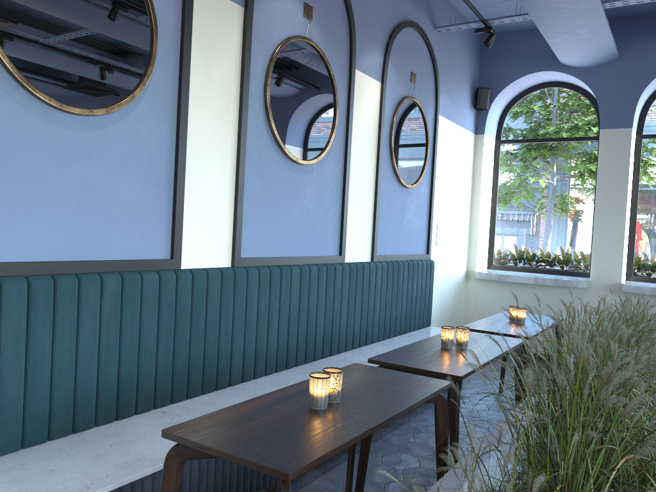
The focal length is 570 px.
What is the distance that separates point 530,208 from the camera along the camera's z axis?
7.18 meters

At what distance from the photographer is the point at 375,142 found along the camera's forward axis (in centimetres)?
484

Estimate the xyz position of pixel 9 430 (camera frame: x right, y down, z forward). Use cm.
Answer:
(-125, 73, 223)

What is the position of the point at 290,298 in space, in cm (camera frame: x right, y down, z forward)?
(-25, 35, 379)

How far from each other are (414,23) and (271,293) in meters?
3.12

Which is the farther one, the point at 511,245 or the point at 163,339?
the point at 511,245

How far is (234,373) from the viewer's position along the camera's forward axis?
11.0 feet

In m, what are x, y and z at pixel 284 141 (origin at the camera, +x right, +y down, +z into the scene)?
(-0.28, -0.69, 3.74)

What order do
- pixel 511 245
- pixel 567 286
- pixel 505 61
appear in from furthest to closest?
pixel 511 245, pixel 505 61, pixel 567 286

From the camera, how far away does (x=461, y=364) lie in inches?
114

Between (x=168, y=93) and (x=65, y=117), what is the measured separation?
608 mm

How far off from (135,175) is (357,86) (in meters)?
2.30

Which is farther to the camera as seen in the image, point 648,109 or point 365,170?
point 648,109

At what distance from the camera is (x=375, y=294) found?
4833 millimetres

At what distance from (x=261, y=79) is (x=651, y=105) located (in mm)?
5066

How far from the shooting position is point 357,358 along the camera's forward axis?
14.0 feet

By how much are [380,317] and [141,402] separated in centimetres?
256

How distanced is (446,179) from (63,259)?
182 inches

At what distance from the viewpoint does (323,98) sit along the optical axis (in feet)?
13.4

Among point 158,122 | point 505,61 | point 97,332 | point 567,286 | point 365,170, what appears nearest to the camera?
point 97,332

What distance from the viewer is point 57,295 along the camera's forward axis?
237 centimetres

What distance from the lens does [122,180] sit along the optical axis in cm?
270

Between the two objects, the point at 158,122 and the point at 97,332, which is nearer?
the point at 97,332
